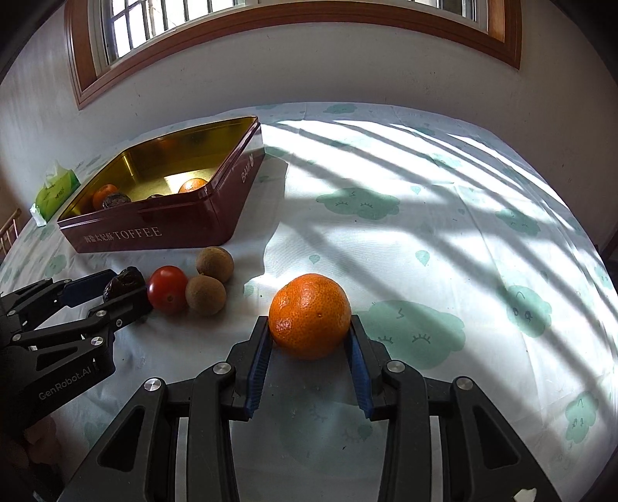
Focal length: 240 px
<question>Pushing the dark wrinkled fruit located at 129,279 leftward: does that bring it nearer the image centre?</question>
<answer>no</answer>
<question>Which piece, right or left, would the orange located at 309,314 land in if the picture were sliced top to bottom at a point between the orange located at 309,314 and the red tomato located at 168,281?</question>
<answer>right</answer>
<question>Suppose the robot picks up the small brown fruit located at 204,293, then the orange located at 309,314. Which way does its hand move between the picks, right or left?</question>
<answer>right</answer>
